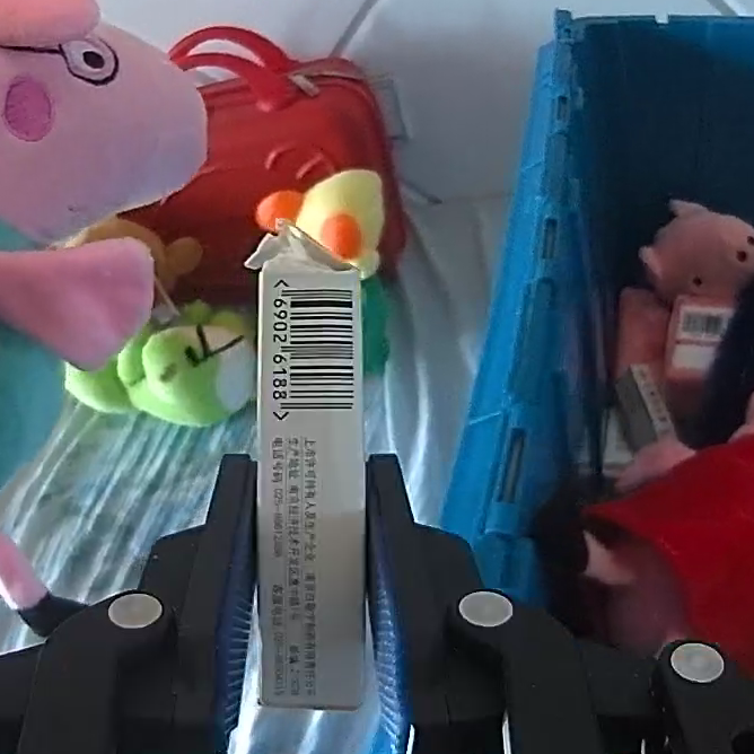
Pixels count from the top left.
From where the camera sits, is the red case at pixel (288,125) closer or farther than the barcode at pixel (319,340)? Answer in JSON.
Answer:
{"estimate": "farther"}
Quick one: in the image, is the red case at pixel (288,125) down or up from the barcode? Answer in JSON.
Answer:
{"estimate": "up"}
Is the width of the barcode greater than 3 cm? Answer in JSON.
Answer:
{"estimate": false}
